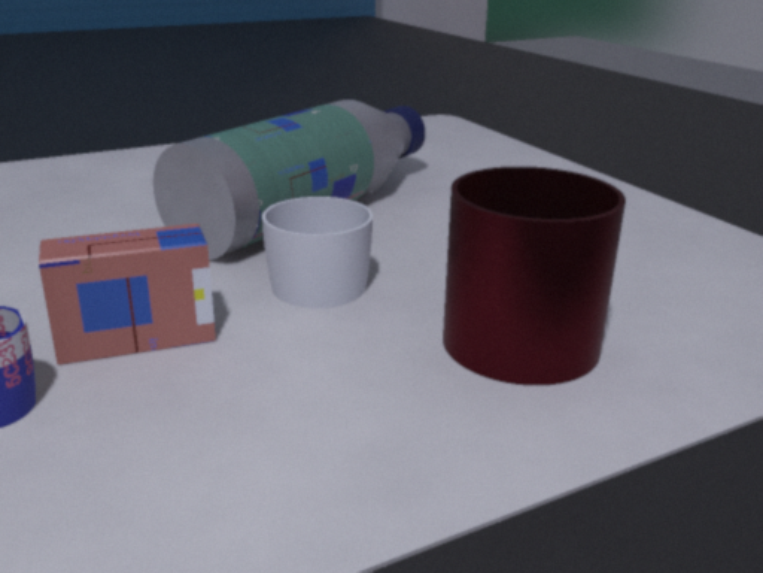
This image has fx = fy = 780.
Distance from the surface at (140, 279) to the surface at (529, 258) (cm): 13.5 cm
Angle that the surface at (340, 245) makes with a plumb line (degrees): 2 degrees
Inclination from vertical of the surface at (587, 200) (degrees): 0 degrees
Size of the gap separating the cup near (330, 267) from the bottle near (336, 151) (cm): 1.5 cm
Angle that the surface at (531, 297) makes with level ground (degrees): 90 degrees
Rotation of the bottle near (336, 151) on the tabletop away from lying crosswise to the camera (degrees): 54 degrees
